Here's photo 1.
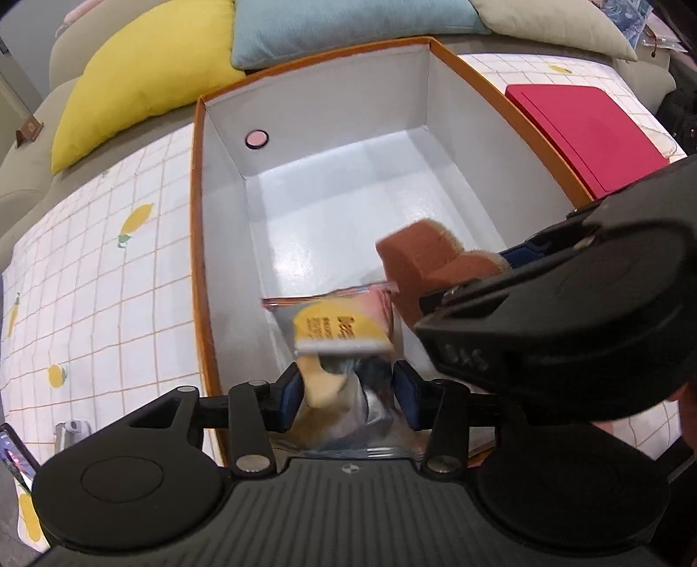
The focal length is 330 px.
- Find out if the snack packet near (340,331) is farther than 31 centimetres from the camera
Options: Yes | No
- No
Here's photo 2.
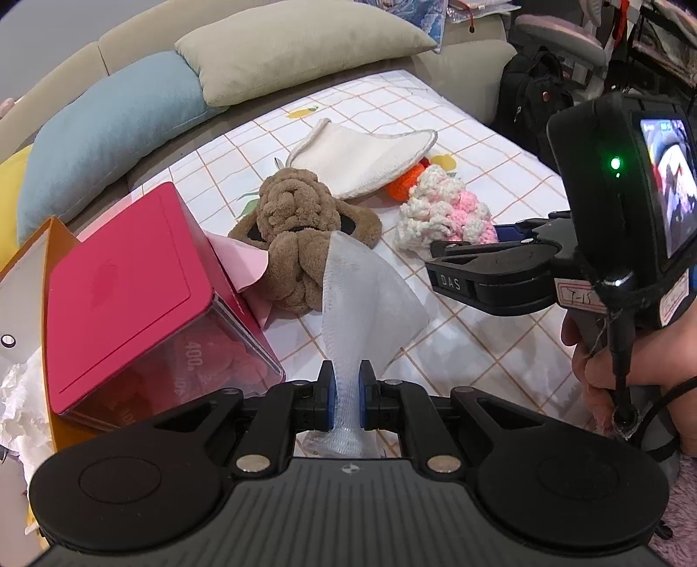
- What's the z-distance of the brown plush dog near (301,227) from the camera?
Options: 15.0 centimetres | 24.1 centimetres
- 24.1 centimetres
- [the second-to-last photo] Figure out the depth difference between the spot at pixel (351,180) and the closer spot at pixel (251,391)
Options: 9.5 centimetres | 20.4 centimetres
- 20.4 centimetres
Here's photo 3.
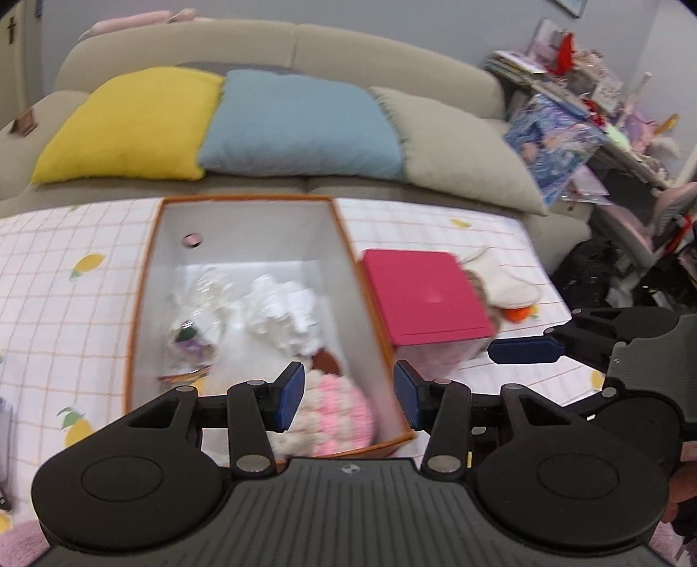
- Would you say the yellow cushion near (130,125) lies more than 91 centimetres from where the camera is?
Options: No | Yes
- No
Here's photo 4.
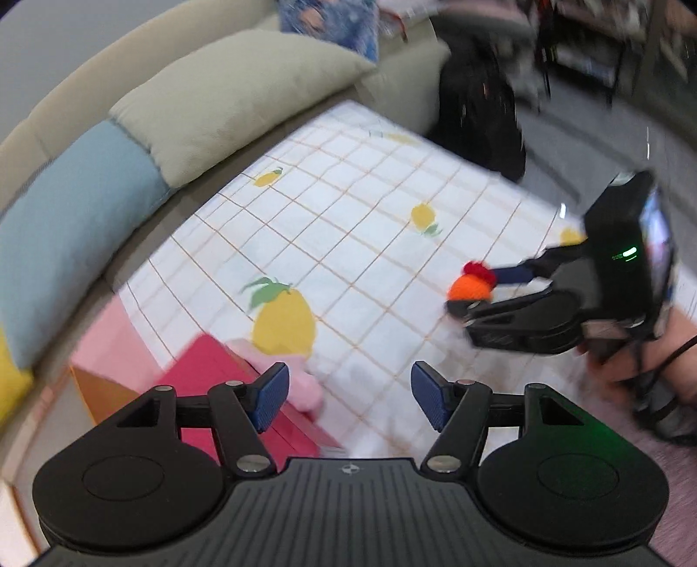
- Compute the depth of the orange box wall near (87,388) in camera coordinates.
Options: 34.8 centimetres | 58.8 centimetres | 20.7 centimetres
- 20.7 centimetres
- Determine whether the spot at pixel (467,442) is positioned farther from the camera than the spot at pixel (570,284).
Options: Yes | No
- No
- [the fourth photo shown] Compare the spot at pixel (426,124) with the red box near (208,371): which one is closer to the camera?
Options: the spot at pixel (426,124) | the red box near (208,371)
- the red box near (208,371)
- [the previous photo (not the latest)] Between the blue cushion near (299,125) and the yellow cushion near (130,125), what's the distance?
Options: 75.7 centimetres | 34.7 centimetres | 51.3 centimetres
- 34.7 centimetres
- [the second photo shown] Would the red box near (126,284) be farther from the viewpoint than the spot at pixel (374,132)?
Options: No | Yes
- No
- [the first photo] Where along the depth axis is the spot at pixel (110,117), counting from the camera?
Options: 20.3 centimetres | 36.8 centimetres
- 36.8 centimetres
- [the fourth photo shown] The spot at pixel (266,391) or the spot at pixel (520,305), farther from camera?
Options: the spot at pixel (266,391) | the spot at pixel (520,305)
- the spot at pixel (520,305)
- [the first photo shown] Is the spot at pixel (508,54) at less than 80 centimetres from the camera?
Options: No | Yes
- Yes
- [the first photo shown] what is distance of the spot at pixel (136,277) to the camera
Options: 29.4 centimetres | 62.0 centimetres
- 29.4 centimetres
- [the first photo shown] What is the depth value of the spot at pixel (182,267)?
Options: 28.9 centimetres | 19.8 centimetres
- 28.9 centimetres
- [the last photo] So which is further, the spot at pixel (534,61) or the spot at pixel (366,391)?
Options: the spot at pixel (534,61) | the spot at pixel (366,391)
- the spot at pixel (534,61)
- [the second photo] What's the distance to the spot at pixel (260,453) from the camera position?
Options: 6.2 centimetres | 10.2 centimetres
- 6.2 centimetres
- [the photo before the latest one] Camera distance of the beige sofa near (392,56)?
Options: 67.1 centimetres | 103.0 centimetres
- 103.0 centimetres
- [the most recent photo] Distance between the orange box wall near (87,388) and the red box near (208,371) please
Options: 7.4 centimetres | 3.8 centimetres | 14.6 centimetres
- 14.6 centimetres
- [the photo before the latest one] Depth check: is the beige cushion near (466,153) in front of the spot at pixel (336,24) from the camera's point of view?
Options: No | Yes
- Yes
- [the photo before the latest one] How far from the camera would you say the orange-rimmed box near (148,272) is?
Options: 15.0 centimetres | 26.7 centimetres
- 26.7 centimetres
